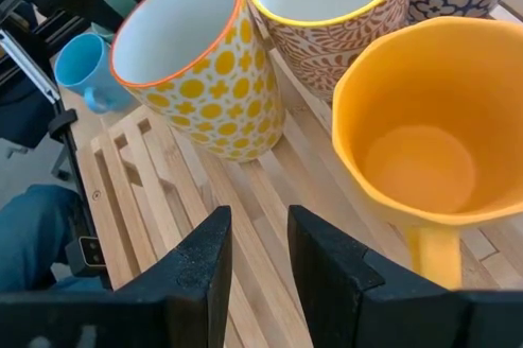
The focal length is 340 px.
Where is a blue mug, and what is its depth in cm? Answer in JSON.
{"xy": [92, 79], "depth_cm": 46.5}
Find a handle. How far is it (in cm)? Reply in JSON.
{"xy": [432, 241], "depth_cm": 14.2}
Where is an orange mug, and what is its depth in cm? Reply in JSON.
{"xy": [453, 103], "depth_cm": 18.3}
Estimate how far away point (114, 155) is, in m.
0.313
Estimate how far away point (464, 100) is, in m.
0.176
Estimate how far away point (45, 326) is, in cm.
3.5
